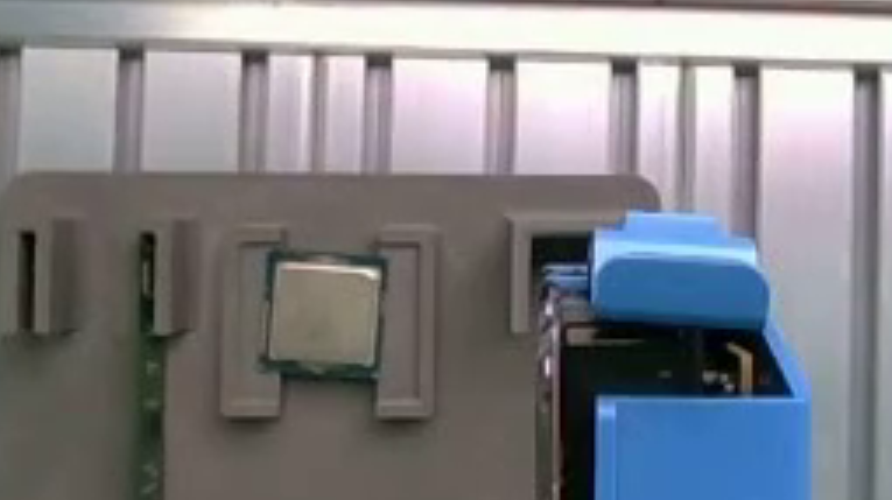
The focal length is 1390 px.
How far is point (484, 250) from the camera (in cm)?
43.5
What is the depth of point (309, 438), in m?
0.430
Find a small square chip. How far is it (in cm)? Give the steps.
Location: (323, 298)
Edge pixels: (319, 374), (325, 255)
Size in the image = sqrt((325 - 319)**2 + (374 - 255)**2) = 119 px
True size ~ 3.6 cm
Distance from the camera = focal length * true size / size in the image = 1390 * 3.6 / 119 = 42.1 cm
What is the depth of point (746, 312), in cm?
13.4
